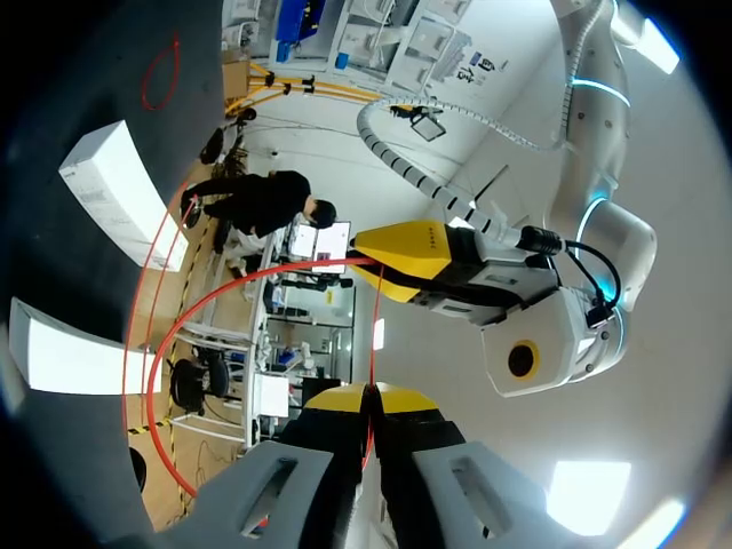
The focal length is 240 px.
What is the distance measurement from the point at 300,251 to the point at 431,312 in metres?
1.768

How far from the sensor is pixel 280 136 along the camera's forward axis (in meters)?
2.158

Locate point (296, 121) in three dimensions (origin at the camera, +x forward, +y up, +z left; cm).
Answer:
(200.5, 161.8, 77.0)

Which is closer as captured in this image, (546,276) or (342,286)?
(546,276)

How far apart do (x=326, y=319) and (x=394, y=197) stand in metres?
3.743

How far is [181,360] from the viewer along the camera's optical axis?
3.508 feet

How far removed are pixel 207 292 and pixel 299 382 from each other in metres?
1.562

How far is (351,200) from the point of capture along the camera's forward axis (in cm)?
335.0

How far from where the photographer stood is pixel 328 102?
1820 millimetres

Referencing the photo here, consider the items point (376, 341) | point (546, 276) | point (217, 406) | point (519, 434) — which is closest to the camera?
point (546, 276)

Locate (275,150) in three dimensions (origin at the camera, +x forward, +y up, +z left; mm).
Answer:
(2345, 1495, 1121)

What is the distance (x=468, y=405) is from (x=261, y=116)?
11.588 feet

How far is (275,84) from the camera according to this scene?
1.309 metres

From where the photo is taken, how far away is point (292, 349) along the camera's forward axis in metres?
3.343

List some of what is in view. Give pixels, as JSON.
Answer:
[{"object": "red tape", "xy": [375, 332]}]

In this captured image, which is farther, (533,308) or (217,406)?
(217,406)

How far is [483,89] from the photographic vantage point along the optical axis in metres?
1.586

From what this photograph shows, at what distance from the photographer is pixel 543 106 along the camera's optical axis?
1260 mm
